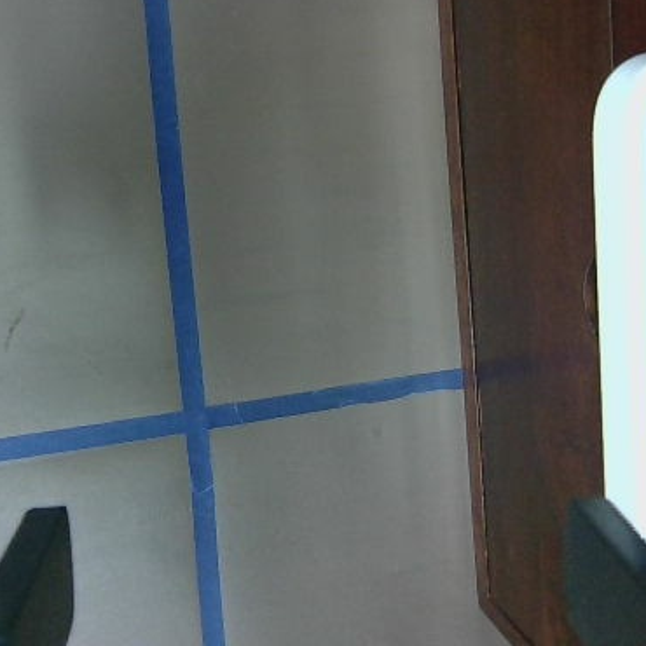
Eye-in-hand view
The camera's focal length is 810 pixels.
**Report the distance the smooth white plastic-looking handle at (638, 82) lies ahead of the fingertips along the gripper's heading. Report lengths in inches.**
Counting only the direction the gripper points, the smooth white plastic-looking handle at (638, 82) is ahead of the jaw tips by 1.8 in.

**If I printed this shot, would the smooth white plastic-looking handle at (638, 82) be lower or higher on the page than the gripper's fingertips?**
The smooth white plastic-looking handle at (638, 82) is higher in the shot.

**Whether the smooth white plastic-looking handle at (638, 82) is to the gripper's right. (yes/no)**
Yes.

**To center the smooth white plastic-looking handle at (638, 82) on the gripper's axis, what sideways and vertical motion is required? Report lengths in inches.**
The alignment correction needed for the smooth white plastic-looking handle at (638, 82) in the gripper's frame is 3.2 in to the right and 3.5 in up.

